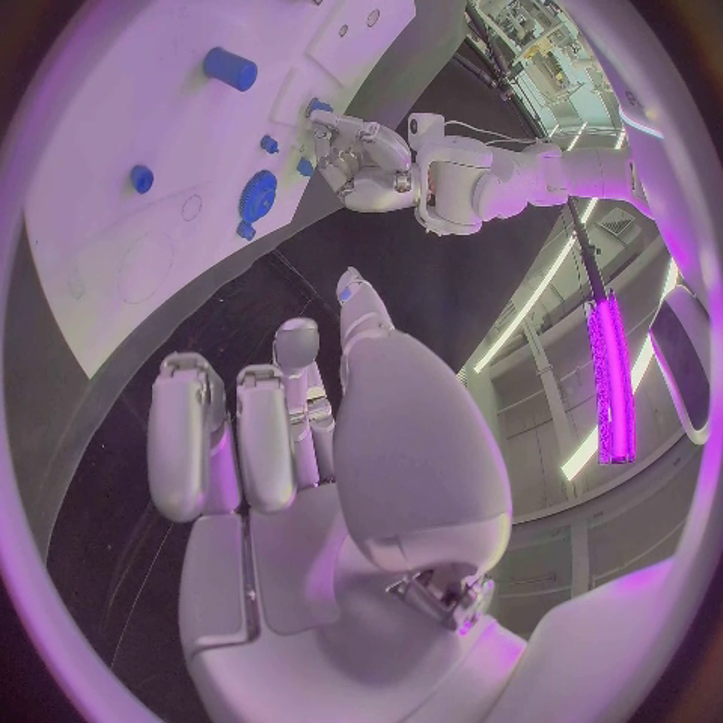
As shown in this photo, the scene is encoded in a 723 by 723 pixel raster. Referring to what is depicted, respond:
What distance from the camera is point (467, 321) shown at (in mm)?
1171

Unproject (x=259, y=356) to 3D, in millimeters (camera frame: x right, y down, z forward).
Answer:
(-372, -16, 747)

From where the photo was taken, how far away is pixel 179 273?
0.565 ft

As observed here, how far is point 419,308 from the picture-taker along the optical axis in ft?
3.715

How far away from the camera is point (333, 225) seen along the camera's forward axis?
0.910 meters

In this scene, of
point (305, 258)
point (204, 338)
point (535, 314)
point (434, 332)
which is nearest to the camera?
point (204, 338)

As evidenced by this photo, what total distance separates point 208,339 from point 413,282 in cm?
100.9

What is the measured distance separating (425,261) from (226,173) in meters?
1.061

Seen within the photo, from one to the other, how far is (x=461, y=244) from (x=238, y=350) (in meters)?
1.189

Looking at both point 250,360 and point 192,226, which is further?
point 250,360

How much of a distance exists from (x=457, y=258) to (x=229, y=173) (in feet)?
3.823

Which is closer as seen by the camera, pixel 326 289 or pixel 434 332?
pixel 326 289

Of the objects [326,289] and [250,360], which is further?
[326,289]

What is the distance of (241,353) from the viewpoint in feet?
2.306

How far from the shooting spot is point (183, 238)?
5.82 inches

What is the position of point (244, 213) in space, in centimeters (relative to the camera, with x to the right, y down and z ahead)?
(-13.8, -14.8, 20.7)

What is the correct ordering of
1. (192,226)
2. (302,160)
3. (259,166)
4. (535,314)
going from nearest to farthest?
(192,226), (259,166), (302,160), (535,314)

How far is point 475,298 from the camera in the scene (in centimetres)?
111.1

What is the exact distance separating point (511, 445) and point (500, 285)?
2010 millimetres

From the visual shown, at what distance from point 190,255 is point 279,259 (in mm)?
693

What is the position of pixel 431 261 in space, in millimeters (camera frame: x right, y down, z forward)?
(425, -443, 1027)

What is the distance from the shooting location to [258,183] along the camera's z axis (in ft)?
0.635

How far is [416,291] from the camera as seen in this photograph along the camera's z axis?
3.594 ft
